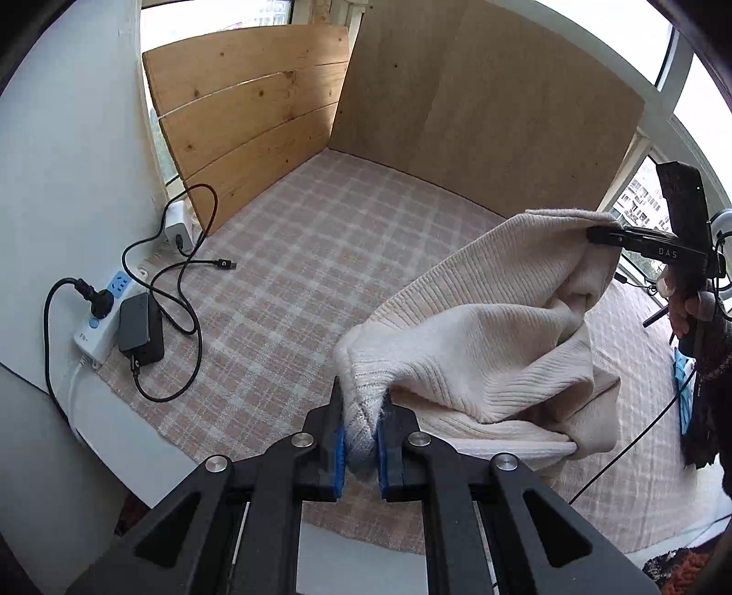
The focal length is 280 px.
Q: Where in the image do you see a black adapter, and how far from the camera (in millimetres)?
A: (x=140, y=327), 220 mm
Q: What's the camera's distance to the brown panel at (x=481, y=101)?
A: 361 mm.
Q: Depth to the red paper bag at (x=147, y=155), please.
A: Can't see any red paper bag.
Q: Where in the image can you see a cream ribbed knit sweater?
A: (x=494, y=330)
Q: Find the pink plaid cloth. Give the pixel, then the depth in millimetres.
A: (x=293, y=275), 332 mm
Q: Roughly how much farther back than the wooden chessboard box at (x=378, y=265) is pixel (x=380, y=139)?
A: Not in view.
